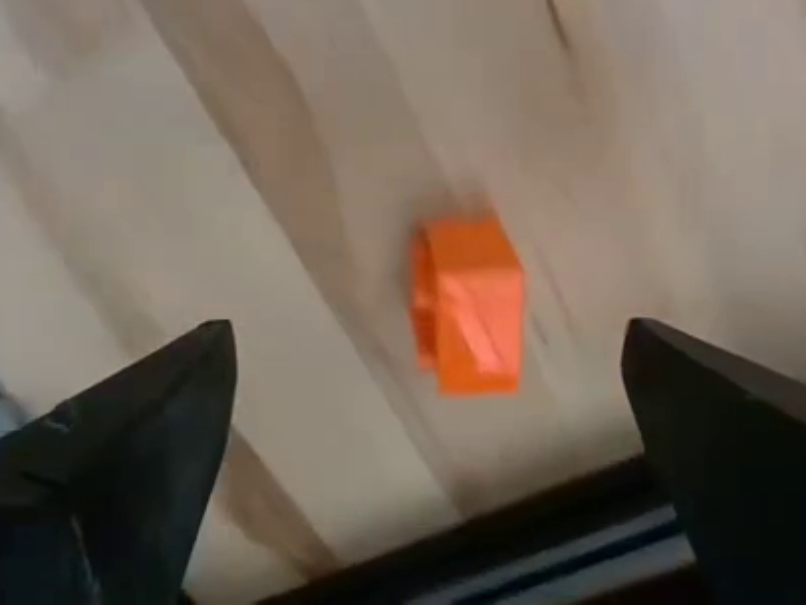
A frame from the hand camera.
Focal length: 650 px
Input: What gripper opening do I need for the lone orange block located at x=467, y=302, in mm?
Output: 26
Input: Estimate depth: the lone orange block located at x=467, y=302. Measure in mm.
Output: 144
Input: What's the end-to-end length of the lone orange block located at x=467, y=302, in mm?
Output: 45
